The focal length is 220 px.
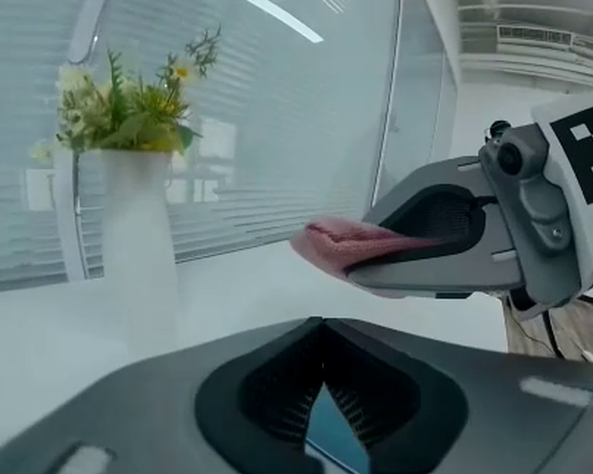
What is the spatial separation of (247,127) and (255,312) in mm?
433

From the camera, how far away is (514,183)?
96mm

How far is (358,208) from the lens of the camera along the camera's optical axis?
105.9 cm

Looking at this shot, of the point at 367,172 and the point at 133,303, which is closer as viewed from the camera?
the point at 133,303

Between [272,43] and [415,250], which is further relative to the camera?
[272,43]

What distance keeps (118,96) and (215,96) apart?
1.065 ft

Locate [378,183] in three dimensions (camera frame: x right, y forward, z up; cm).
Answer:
(45.2, 114.1, 29.2)

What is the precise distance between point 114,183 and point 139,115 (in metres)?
0.075

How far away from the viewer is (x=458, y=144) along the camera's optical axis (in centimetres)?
251.2

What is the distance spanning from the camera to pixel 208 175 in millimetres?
495

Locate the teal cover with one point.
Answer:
(340,437)

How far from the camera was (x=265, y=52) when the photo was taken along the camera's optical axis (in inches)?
18.04

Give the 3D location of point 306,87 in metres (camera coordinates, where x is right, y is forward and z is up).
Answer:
(0.026, 0.592, 0.459)

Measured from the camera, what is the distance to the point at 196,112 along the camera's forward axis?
416 millimetres

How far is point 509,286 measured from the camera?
3.34 inches

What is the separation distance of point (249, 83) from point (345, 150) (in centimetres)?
48.5

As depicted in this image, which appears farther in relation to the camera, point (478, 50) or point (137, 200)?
point (478, 50)

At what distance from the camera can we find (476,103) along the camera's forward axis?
231.3cm
